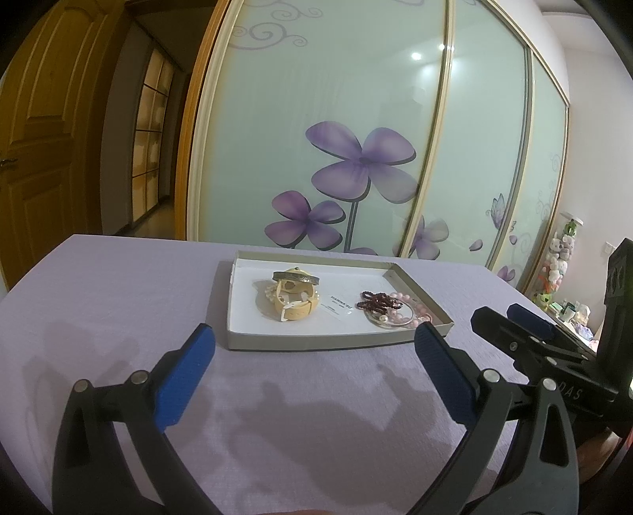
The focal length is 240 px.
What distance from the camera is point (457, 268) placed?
2.010ft

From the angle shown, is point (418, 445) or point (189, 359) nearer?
point (189, 359)

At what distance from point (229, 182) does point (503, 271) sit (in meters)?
1.750

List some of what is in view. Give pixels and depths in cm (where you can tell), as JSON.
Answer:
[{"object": "grey metal bar", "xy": [296, 276], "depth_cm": 32.9}, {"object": "dark red bead bracelet", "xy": [378, 301]}, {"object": "shallow grey box tray", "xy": [308, 342], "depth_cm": 24.3}, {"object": "lilac tablecloth", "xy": [118, 293], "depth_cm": 25.7}, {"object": "beige strap watch", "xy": [294, 305], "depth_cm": 28.7}, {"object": "pink bead bracelet", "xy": [407, 313]}]

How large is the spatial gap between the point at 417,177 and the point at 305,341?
852mm

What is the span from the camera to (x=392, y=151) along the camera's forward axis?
0.797m

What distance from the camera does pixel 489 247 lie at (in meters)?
1.224

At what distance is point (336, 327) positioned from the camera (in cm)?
29.8

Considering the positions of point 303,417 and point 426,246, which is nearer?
point 303,417

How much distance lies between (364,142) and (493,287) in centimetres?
61.7

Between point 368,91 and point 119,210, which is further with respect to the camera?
point 119,210

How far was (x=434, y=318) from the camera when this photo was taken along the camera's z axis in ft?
1.109

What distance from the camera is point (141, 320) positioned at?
231mm

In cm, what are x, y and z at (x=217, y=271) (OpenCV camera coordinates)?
(-16.0, 2.3, 36.8)

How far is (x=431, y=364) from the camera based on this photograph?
8.9cm

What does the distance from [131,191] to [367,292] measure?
2904mm

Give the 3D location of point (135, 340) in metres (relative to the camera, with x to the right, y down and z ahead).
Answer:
(-0.200, 0.092, 0.203)

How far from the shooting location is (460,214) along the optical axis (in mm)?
1034
